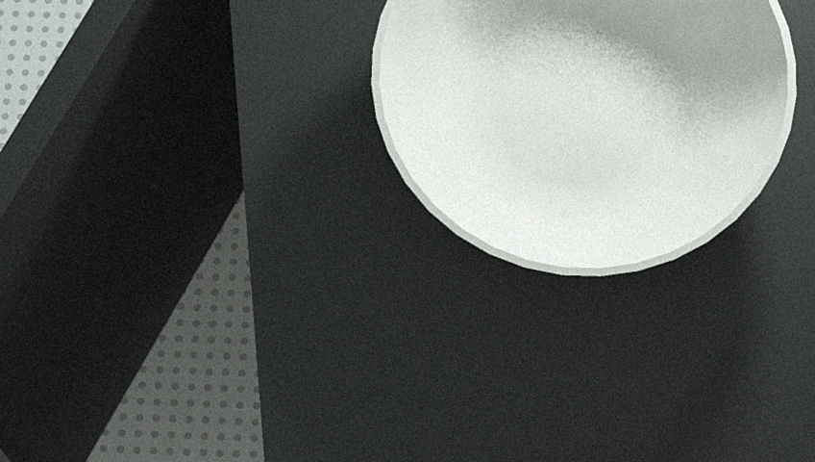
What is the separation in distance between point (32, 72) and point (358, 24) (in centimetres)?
38.8

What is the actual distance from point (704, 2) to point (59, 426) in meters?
0.393

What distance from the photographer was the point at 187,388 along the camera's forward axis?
1.156 metres

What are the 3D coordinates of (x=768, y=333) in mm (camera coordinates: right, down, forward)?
(133, 38, 829)

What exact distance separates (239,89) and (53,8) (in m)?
0.389

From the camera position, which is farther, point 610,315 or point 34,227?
point 34,227

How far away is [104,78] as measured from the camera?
34.79 inches

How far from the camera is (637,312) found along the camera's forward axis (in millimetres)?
832

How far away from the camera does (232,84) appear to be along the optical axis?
3.497 feet

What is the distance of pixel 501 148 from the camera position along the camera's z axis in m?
0.848

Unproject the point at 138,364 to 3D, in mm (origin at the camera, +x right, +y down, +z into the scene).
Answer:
(-138, 68, 1151)

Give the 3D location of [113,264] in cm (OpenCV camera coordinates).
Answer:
(-13.3, 1.5, 102.0)

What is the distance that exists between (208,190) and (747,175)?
0.373m

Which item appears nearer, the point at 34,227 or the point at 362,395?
the point at 362,395

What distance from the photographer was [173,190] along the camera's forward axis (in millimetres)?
1056

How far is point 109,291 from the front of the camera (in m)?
1.034

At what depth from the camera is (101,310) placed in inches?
40.83

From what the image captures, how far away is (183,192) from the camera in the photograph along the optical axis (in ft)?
3.527

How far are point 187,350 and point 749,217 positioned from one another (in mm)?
406

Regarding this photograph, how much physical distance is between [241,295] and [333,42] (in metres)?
0.328
